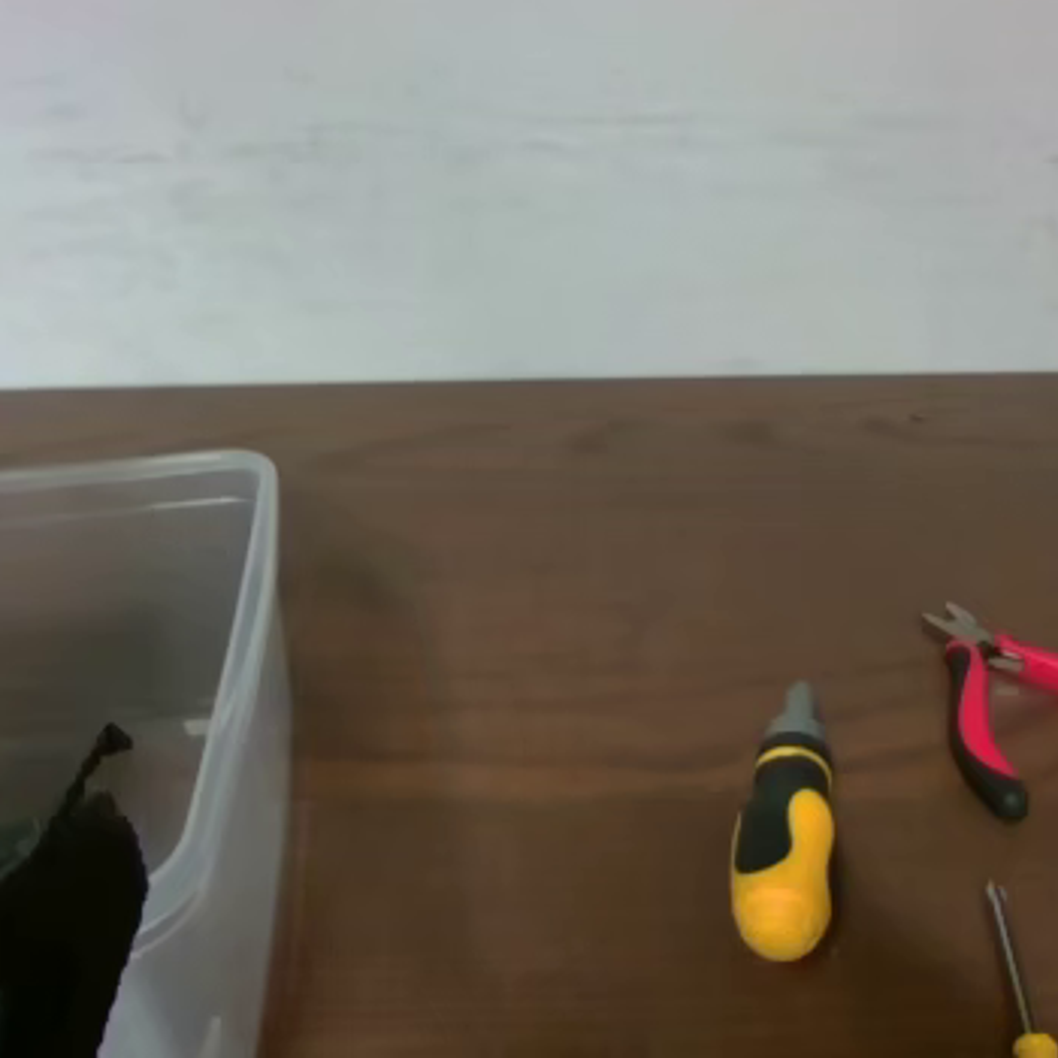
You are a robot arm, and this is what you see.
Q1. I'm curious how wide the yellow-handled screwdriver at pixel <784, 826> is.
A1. roughly 2.6 cm

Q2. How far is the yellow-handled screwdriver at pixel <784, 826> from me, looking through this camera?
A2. roughly 27.3 cm

